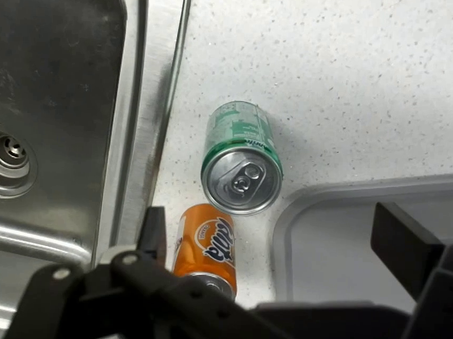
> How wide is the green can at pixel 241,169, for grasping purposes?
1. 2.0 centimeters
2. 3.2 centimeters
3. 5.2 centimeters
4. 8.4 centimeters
3
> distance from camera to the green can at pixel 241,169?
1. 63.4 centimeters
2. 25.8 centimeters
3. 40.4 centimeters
2
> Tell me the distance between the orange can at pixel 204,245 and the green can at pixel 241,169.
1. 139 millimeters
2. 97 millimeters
2
